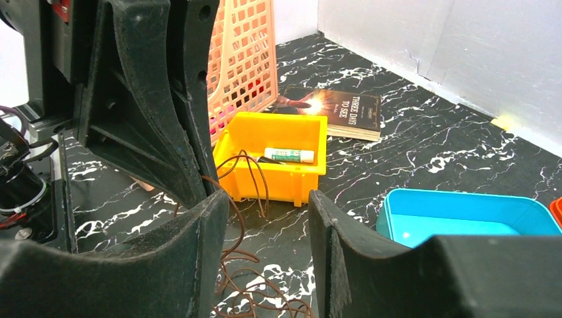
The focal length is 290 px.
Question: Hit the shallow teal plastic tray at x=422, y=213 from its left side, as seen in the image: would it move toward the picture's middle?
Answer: no

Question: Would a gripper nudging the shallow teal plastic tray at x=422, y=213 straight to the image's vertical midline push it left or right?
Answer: left

